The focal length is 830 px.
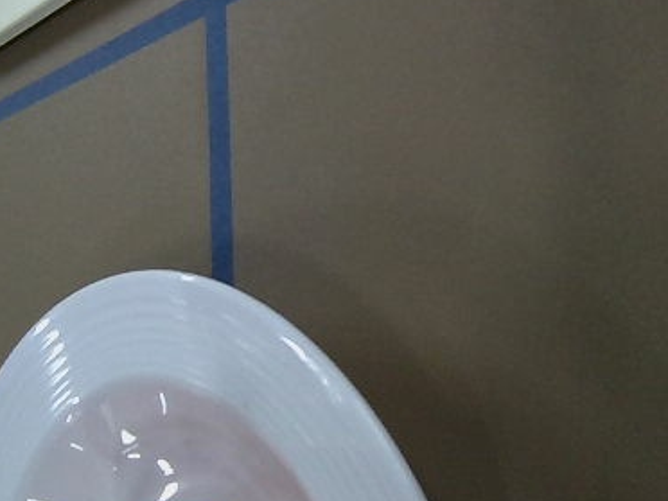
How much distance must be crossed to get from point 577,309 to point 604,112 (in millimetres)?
44

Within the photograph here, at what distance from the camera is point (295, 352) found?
194 mm

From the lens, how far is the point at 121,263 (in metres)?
0.299

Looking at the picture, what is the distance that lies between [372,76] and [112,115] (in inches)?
4.91

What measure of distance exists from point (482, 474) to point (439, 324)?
37 mm

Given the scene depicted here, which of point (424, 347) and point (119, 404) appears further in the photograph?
point (119, 404)

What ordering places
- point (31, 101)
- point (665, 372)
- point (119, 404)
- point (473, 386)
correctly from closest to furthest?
point (665, 372)
point (473, 386)
point (119, 404)
point (31, 101)

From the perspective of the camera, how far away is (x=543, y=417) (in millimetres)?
191

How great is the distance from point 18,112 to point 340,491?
0.253 m

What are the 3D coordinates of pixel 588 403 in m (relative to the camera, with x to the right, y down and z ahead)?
(0.055, 0.033, 0.185)

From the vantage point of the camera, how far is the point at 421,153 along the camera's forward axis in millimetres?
219

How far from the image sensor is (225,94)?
271mm

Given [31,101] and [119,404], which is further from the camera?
[31,101]

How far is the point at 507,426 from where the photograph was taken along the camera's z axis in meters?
0.196

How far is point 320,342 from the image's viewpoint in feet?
0.770

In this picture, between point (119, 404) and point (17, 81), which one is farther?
point (17, 81)

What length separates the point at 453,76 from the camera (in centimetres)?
21.5

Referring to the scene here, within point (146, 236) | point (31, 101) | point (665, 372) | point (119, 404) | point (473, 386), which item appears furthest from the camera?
point (31, 101)

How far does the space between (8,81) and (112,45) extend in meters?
0.081

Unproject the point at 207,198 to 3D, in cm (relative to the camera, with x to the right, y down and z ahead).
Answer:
(-4.2, -1.7, 27.2)

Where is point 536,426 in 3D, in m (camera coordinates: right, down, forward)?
(0.045, 0.040, 0.192)

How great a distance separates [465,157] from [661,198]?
4.9cm

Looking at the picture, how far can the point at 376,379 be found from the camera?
221 millimetres
